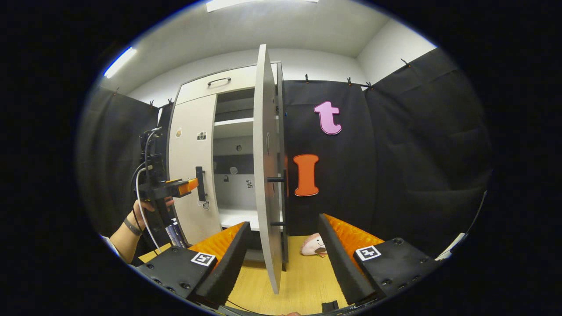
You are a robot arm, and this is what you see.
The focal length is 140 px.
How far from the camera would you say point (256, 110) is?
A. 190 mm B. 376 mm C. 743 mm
A
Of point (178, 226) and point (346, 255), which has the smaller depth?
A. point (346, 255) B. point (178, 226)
A
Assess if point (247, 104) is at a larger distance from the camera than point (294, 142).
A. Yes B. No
B
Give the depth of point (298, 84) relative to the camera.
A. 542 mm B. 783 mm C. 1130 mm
B
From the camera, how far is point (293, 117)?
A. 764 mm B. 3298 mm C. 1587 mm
A
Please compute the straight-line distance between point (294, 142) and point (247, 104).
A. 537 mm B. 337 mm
B
